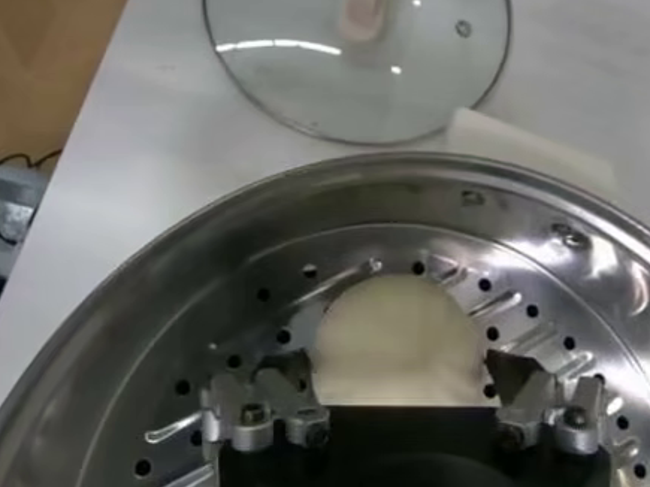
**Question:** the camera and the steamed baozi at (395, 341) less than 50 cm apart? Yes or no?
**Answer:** yes

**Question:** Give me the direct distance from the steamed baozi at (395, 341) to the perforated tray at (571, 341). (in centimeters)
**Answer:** Straight line: 9.6 cm.

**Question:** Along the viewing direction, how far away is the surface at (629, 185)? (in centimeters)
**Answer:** About 41.5 cm.

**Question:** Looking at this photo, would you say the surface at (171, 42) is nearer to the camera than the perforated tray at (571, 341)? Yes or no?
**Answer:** no

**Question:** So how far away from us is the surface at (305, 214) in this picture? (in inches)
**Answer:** 8.3 in from the camera.

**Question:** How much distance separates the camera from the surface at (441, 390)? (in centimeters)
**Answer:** The surface at (441, 390) sits about 21.4 cm away.

